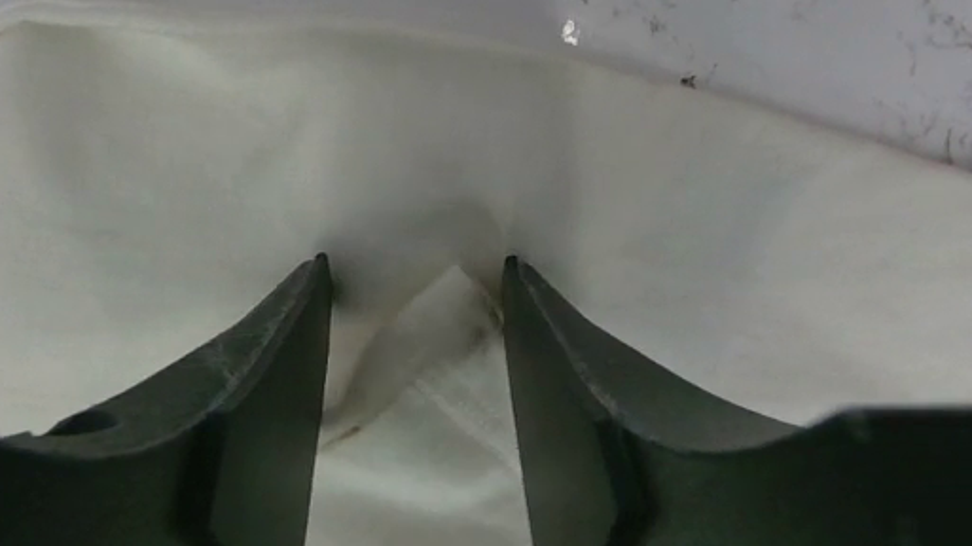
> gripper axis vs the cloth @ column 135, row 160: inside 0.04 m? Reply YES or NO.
NO
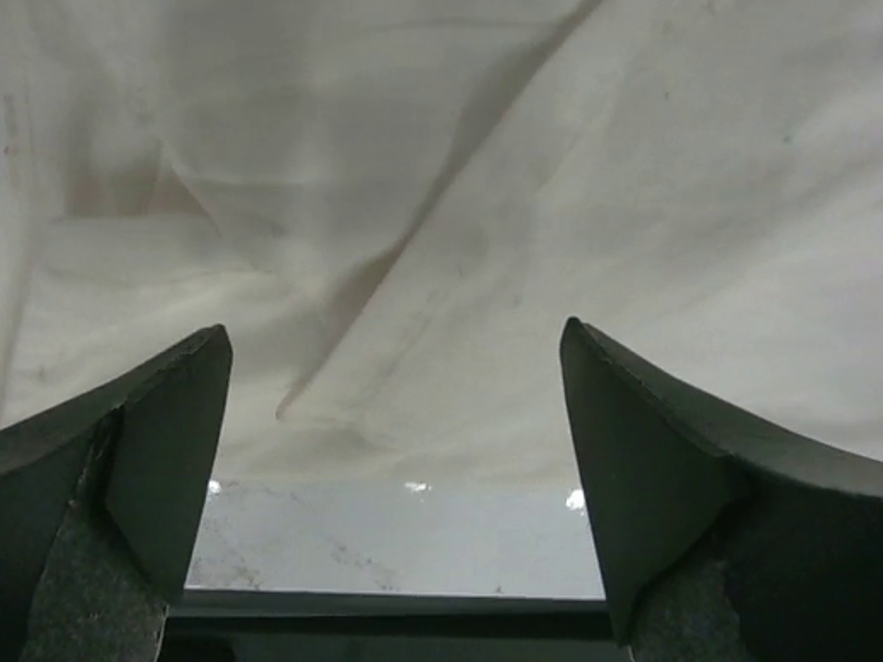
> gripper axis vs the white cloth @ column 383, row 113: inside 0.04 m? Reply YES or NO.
YES
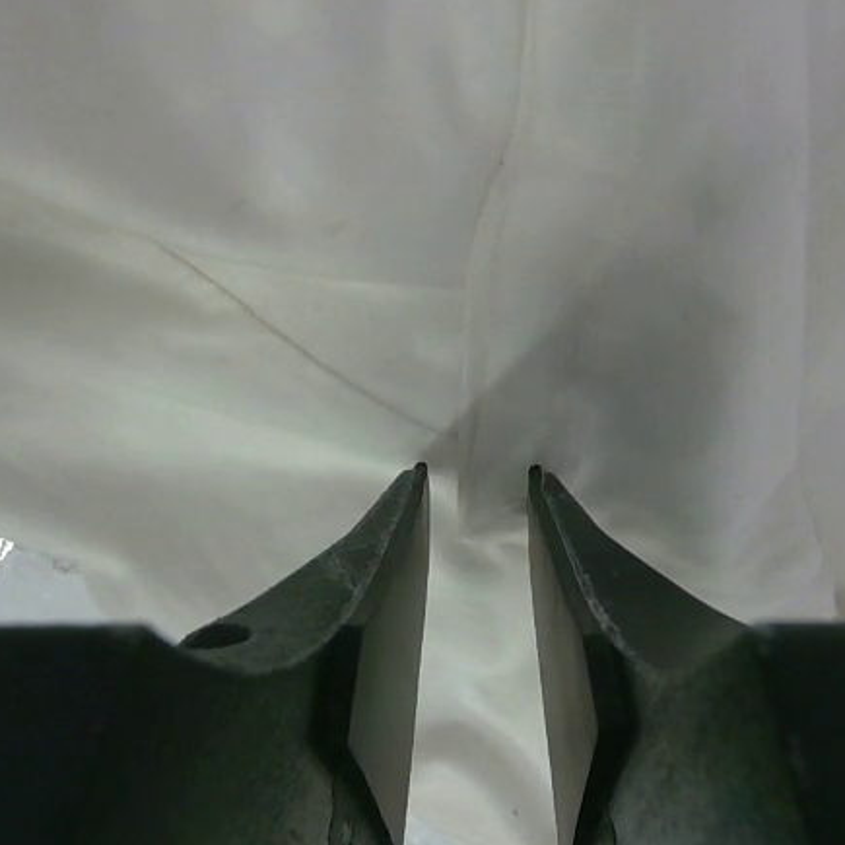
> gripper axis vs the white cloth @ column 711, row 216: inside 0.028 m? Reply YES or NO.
NO
